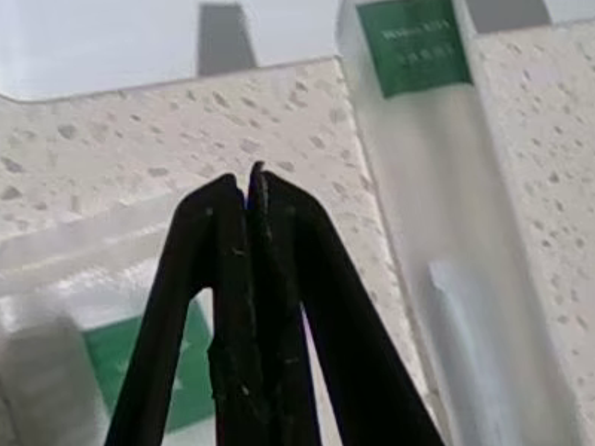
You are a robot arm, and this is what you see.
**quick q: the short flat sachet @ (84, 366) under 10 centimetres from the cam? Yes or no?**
No.

